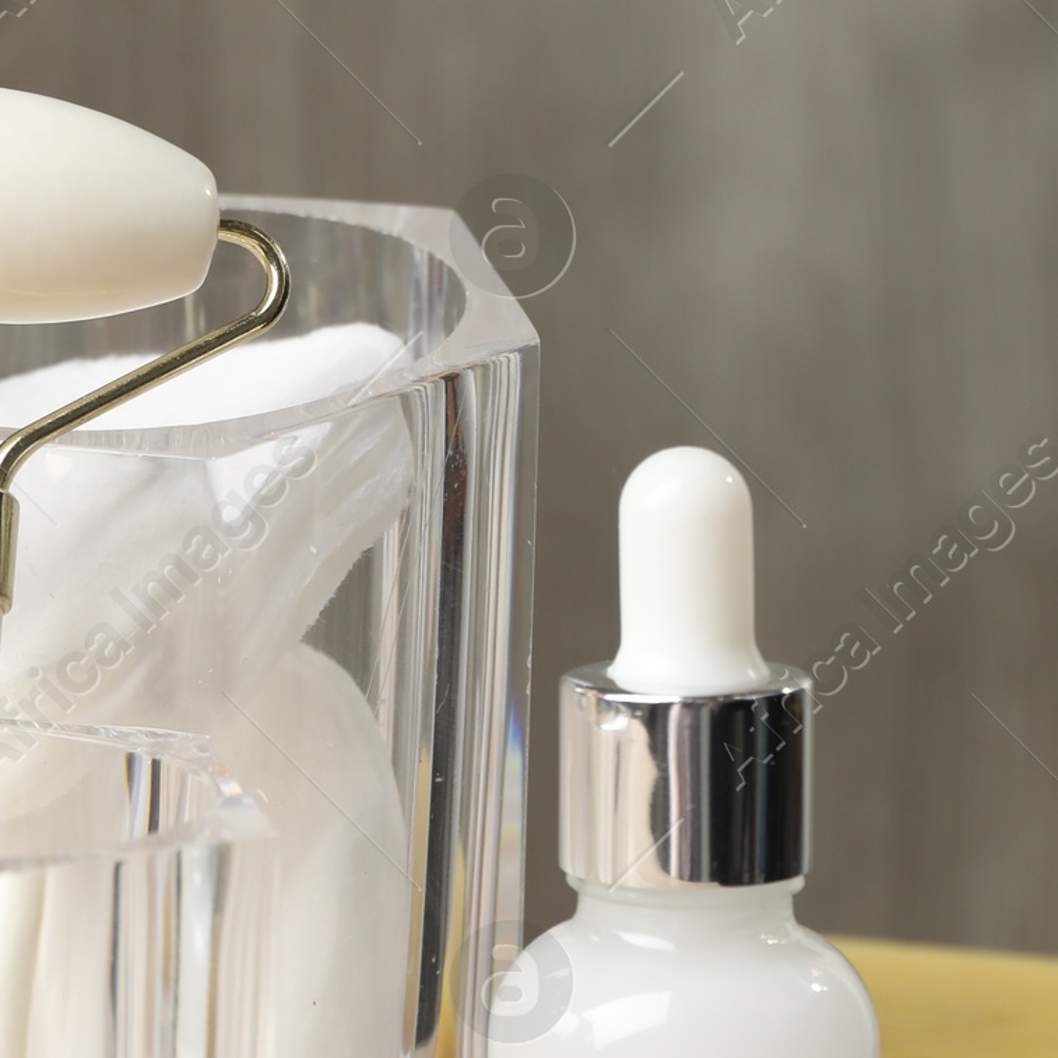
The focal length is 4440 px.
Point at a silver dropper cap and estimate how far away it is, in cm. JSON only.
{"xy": [686, 705], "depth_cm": 36.7}
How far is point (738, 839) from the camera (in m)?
0.368
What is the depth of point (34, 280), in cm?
37.1
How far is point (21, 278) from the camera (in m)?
0.370
